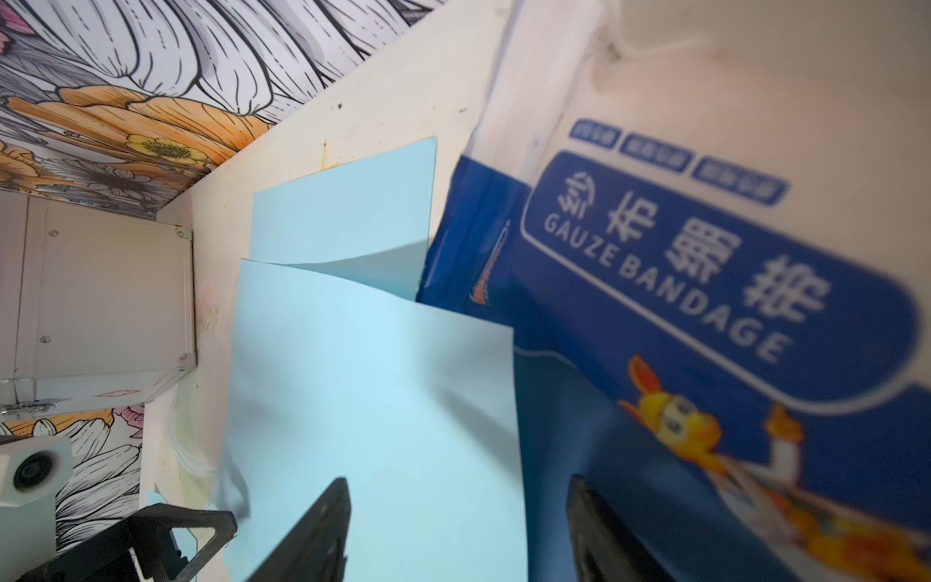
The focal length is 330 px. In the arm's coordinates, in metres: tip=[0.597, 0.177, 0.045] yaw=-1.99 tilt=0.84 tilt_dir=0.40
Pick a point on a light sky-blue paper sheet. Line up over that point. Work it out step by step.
Light sky-blue paper sheet: pixel (373, 380)
Spot straight below the gripper: (511, 459)
Gap right in the image ≈ -0.078 m
Gap up in the image ≈ 0.019 m
Image right, in the arm's axes = (cos(yaw), sin(yaw)) = (cos(-1.99), sin(-1.99)) = (-0.407, -0.913)
Image up, in the arm's axes = (-sin(yaw), cos(yaw)) = (0.913, -0.407)
Move = gap right × image right + gap up × image up = -0.078 × (-0.407, -0.913) + 0.019 × (0.913, -0.407) = (0.049, 0.063) m
Goal = tip + move = (0.597, 0.177) + (0.049, 0.063) = (0.646, 0.240) m
Distance to move = √(0.049² + 0.063²) = 0.080 m
Lined up already (within 0.02 m)? 0.080 ≥ 0.02, so no
